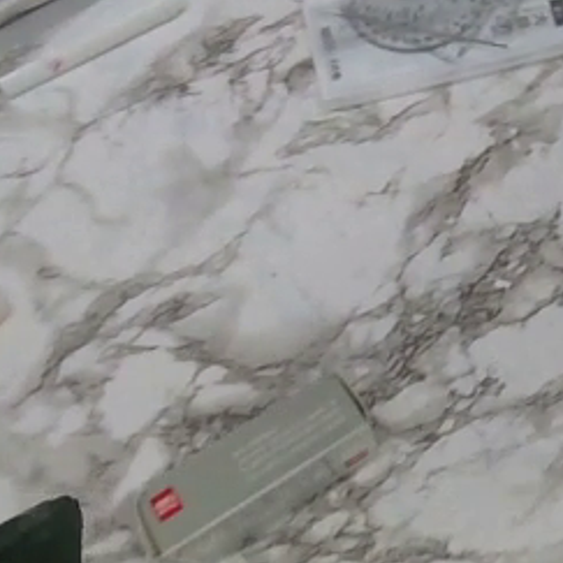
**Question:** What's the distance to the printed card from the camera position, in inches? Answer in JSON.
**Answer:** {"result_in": 21.5}

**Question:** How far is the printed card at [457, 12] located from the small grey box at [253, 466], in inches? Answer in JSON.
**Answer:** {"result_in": 12.3}

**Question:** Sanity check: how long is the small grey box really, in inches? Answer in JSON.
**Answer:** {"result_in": 4.5}

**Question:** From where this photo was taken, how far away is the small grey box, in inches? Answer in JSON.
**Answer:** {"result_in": 16.4}

